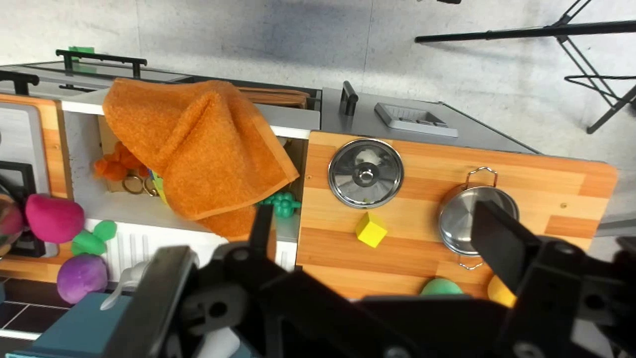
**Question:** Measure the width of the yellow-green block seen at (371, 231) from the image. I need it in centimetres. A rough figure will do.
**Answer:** 4cm

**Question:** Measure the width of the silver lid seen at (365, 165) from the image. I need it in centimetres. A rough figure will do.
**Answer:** 10cm

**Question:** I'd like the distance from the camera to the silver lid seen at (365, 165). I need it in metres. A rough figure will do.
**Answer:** 0.48m

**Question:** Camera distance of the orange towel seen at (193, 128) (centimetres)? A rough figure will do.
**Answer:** 46cm

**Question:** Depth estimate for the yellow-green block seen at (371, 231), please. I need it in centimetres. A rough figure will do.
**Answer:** 49cm

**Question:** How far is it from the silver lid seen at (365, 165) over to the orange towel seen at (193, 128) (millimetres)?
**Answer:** 225mm

